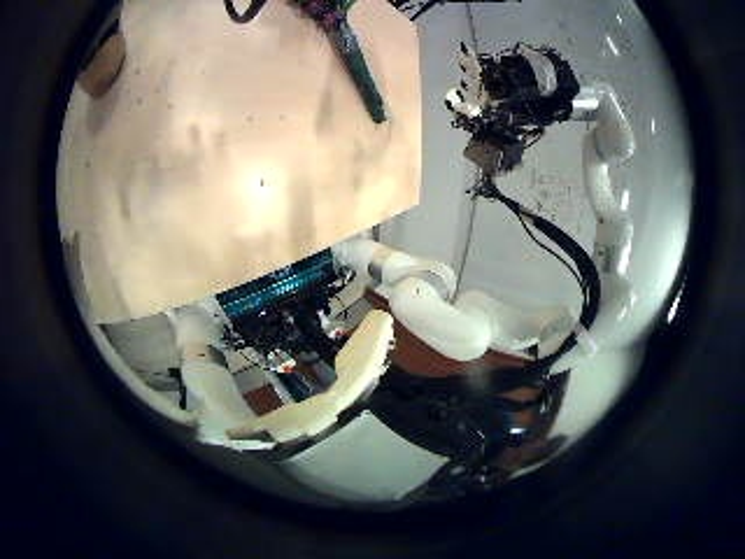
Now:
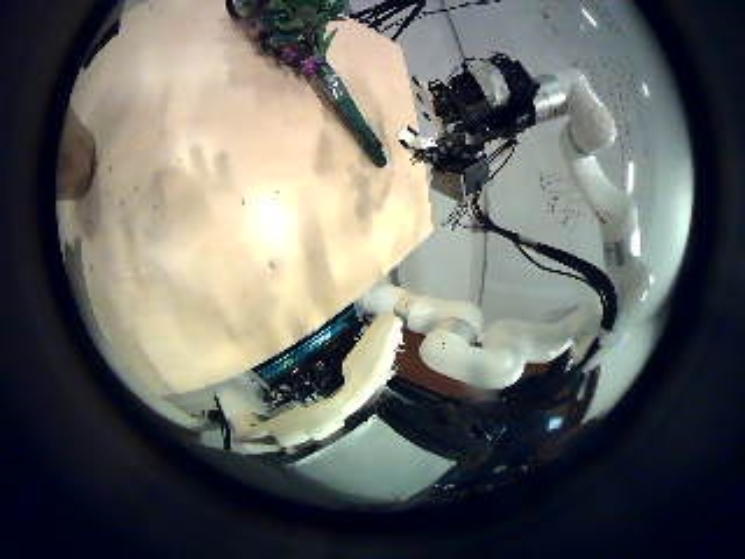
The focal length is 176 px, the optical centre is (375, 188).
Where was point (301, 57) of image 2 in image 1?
[324, 10]
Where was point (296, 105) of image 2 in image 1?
[311, 51]
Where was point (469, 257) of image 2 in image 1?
[452, 242]
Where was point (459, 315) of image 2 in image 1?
[435, 271]
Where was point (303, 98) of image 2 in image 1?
[318, 46]
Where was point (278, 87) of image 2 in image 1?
[298, 32]
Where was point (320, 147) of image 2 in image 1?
[324, 92]
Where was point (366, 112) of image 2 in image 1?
[373, 71]
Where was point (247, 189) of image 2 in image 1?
[254, 111]
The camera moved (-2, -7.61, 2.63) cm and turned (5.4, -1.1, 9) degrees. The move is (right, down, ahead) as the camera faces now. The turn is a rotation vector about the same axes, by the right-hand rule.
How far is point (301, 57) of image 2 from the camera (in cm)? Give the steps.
Match in image 1: (324, 10)
Lens distortion: too large to triangulate
Estimated depth ≈ 24.7 cm
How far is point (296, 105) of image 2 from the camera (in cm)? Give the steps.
Match in image 1: (311, 51)
Lens distortion: too large to triangulate
Estimated depth ≈ 29.5 cm
